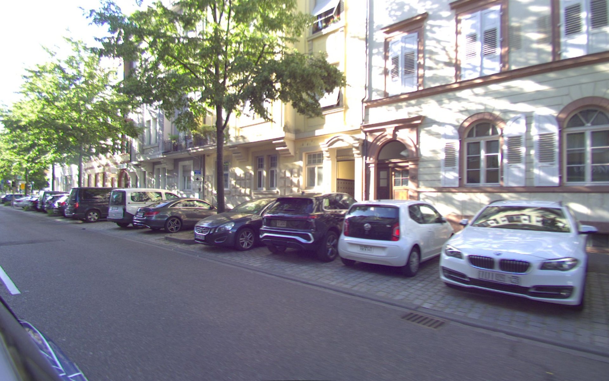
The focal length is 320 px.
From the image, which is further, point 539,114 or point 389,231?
point 539,114

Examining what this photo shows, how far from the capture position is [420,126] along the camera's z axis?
38.6 ft

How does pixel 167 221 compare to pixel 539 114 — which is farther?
pixel 167 221

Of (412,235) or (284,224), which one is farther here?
(284,224)

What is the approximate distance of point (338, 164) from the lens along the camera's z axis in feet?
49.0

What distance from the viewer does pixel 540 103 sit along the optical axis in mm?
9381

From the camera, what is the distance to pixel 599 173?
905 cm

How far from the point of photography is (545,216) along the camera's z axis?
6264 millimetres

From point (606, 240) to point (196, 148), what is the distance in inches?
769

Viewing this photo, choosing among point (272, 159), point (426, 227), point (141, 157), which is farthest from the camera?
point (141, 157)

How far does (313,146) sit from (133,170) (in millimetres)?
20716

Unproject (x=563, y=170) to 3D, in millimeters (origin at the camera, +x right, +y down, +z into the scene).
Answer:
(7537, -512, 9056)

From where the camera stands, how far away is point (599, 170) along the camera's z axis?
903 centimetres

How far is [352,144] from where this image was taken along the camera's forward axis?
43.9 feet

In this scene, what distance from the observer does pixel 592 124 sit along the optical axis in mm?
8784

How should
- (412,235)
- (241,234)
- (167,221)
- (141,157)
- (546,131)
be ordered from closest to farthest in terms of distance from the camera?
(412,235), (241,234), (546,131), (167,221), (141,157)

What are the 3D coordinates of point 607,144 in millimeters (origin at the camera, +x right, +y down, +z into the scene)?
(8719, -1230, 8971)

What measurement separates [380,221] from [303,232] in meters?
1.79

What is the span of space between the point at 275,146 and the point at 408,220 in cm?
1171

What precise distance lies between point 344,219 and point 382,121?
696 cm

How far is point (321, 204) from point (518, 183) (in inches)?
263

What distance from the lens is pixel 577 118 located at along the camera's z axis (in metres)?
9.41

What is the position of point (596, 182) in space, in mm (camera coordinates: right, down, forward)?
(8176, -181, 8715)
